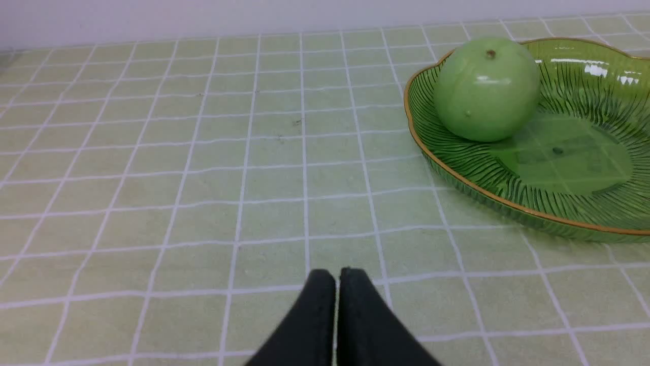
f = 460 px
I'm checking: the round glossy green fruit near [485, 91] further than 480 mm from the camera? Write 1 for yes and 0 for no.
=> 0
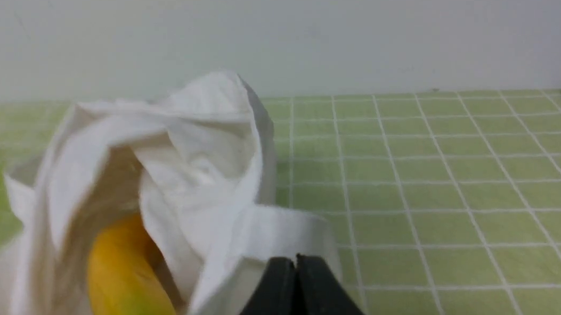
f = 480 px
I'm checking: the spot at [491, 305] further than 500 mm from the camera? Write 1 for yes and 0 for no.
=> 0
